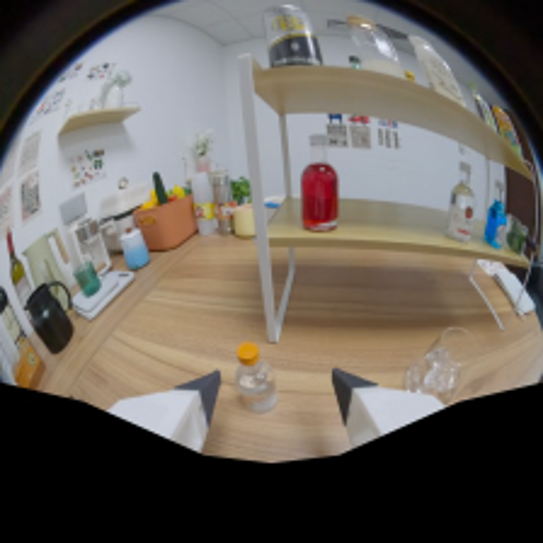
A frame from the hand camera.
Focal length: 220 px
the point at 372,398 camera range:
76 mm
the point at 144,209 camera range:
549 mm
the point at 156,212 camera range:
548 mm
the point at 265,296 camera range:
246 mm
